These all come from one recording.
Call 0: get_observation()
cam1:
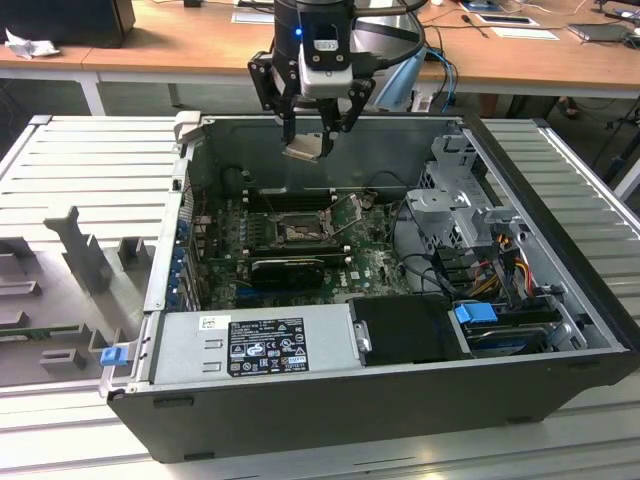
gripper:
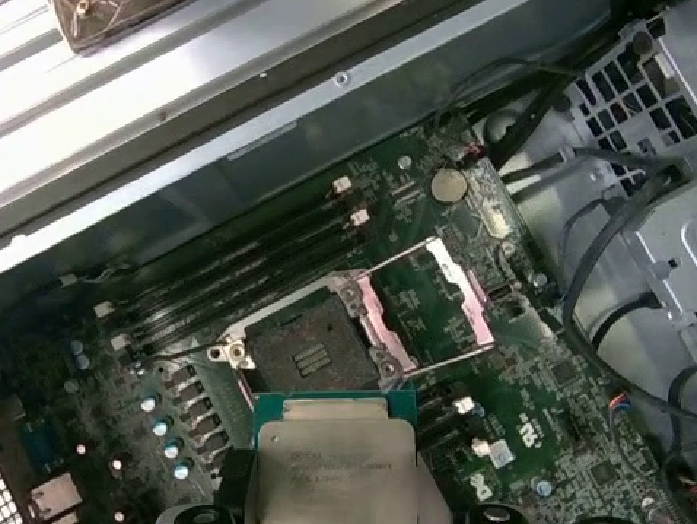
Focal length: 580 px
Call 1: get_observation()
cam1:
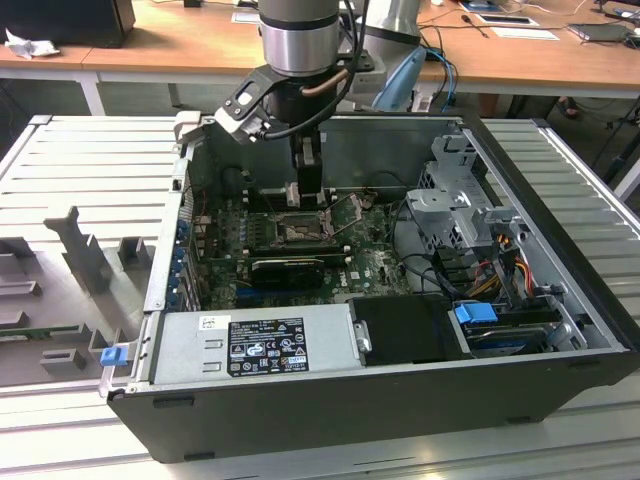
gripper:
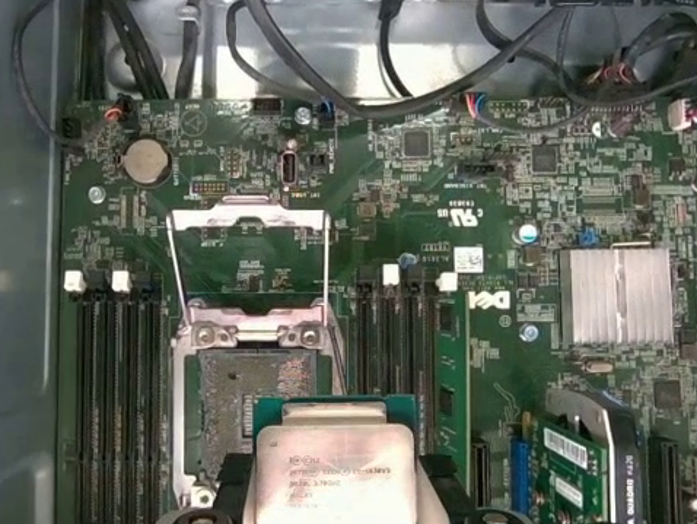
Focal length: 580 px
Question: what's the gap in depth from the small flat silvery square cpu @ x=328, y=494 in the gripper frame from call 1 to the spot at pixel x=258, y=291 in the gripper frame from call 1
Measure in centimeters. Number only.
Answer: 10.2

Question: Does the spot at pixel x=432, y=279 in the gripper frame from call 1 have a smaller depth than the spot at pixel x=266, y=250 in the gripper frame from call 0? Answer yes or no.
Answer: Yes

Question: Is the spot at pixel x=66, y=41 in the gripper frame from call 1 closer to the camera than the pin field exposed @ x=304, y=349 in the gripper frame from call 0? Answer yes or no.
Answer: Yes

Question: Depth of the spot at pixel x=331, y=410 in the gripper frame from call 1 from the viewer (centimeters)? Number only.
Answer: 16.5

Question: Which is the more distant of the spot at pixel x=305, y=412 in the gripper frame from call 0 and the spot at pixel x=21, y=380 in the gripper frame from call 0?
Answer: spot at pixel x=21, y=380 in the gripper frame from call 0

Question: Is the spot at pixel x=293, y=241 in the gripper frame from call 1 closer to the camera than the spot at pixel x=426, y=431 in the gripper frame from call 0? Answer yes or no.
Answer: Yes

